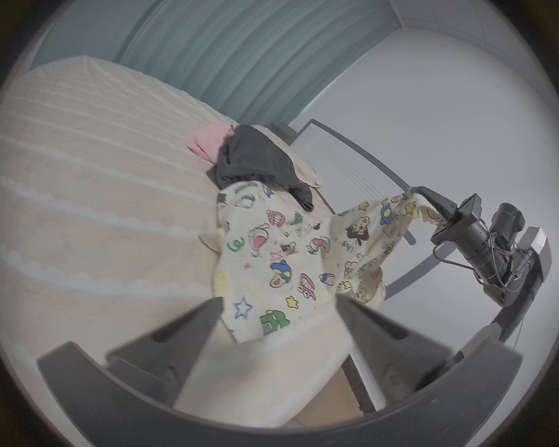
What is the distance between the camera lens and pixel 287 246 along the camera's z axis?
0.26m

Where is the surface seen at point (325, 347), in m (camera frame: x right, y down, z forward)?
(0.074, 0.197, 0.191)

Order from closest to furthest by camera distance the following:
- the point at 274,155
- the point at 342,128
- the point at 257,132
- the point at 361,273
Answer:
the point at 361,273 → the point at 257,132 → the point at 274,155 → the point at 342,128

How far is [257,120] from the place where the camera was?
4.670ft

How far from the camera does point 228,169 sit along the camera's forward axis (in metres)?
0.28

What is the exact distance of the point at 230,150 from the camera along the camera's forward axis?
0.32 metres

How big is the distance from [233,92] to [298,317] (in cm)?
161.3

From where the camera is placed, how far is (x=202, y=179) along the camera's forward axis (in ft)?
0.88

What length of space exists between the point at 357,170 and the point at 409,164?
0.32 meters

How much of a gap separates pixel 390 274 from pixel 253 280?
2.498ft

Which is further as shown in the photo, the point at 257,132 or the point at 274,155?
the point at 274,155

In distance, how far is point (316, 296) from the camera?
25.9 centimetres

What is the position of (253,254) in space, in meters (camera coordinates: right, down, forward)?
(-0.029, 0.037, 0.176)

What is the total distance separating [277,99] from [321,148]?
2.605 feet

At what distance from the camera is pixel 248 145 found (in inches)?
14.32

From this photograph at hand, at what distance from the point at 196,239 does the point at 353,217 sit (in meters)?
0.28

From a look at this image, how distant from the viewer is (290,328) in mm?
181

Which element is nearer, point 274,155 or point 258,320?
point 258,320

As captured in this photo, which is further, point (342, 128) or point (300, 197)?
point (342, 128)

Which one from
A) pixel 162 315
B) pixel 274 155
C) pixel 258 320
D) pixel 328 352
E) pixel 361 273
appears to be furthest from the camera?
pixel 274 155

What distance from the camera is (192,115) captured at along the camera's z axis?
0.47 meters

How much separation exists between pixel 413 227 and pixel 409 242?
0.08m

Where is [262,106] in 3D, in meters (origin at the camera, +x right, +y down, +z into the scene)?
(-0.162, -1.200, 1.312)
